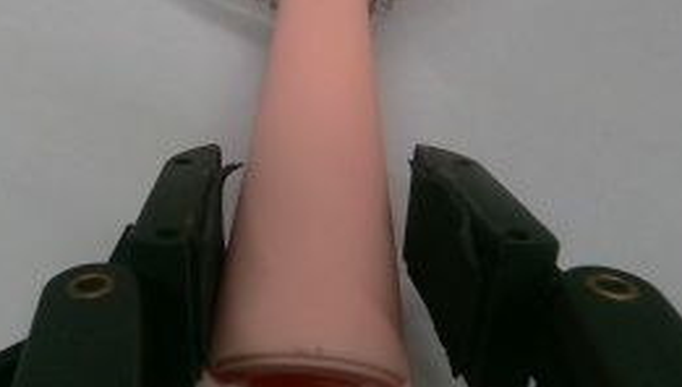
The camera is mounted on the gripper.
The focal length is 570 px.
<question>Say how far the hairbrush at (320, 61) is from pixel (152, 124).</question>
<answer>roughly 5.4 cm</answer>
<question>What's the camera depth reading for pixel (466, 226)?</question>
<answer>roughly 7.8 cm</answer>
<question>At what distance from the camera does the hairbrush at (320, 61) appear?</question>
<answer>roughly 9.7 cm</answer>
<question>depth from camera for pixel (152, 124)</question>
<answer>roughly 13.1 cm</answer>
<question>What's the depth to pixel (105, 173)?</question>
<answer>roughly 12.3 cm</answer>
<question>What's the range from the camera to pixel (291, 134)?</question>
<answer>roughly 8.8 cm</answer>
<question>Distance of pixel (633, 158) from camera < 30 cm? Write 1 for yes and 0 for no.</question>
<answer>1</answer>
